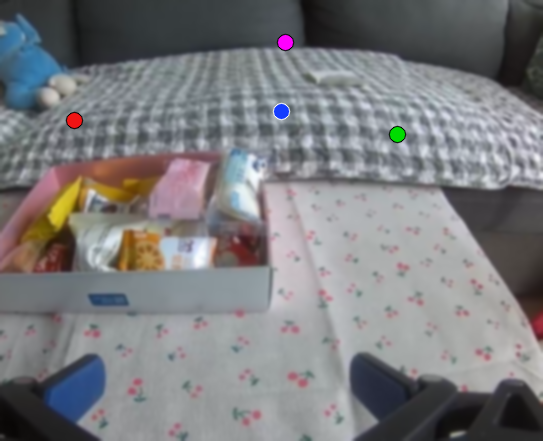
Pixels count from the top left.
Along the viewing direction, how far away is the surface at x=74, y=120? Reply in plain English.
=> 0.477 metres, roughly.
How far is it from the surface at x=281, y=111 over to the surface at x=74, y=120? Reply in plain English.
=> I get 0.290 metres.
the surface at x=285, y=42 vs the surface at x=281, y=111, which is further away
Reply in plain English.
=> That would be the surface at x=285, y=42.
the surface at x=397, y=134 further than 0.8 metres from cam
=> Nope
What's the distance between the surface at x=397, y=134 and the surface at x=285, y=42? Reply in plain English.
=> It comes to 0.523 metres.
